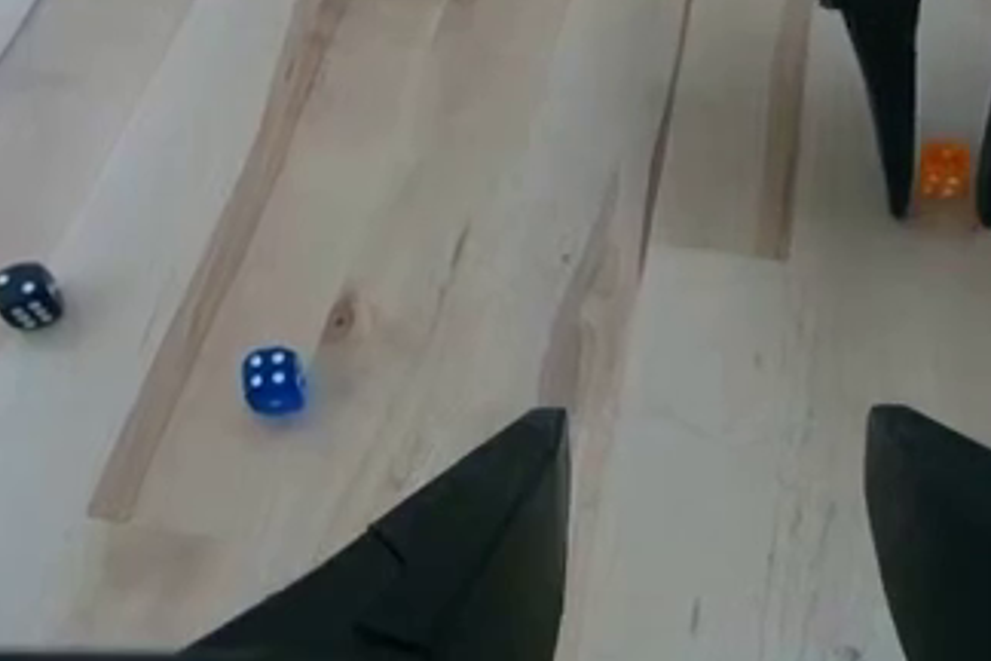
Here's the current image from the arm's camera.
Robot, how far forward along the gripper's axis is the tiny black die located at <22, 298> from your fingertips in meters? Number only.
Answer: 0.157
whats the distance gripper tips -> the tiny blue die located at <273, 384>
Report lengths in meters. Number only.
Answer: 0.187
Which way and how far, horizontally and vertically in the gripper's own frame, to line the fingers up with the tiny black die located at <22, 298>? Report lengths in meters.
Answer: 0.181 to the left, 0.045 down
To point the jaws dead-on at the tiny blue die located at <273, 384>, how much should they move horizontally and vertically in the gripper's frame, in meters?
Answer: 0.107 to the left, 0.063 down
